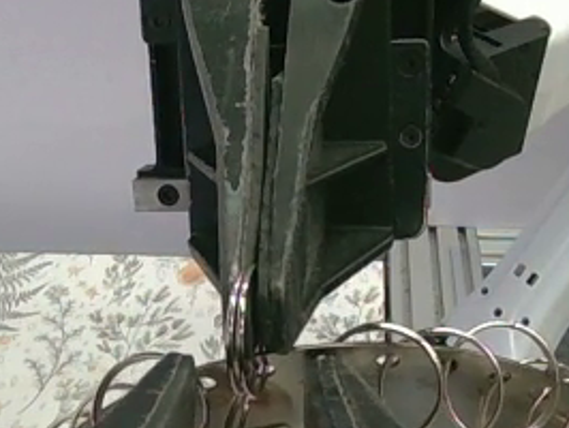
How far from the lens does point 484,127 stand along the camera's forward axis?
32.4cm

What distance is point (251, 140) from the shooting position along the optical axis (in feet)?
0.525

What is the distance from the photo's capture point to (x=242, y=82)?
0.169 metres

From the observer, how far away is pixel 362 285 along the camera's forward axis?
80.9 cm

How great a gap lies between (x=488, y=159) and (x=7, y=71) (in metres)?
0.587

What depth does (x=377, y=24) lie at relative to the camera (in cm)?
19.8

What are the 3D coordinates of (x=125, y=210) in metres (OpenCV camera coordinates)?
(-0.171, -0.003, 0.889)

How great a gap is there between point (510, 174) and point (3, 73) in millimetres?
505

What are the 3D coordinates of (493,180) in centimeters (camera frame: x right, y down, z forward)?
(21.0, -3.2, 84.9)

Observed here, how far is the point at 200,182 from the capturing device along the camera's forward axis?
0.671ft

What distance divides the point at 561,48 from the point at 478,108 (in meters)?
0.067

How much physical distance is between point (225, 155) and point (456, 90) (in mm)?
173

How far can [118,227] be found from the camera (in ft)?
2.969

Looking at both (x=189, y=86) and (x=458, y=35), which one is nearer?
(x=189, y=86)

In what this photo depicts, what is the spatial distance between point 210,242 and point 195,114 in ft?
0.103

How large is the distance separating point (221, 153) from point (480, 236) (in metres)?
0.742

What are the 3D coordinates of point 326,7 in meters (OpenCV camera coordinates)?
(0.008, -0.042, 0.175)

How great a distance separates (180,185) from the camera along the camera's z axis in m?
0.223

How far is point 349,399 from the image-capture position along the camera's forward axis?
0.116 metres
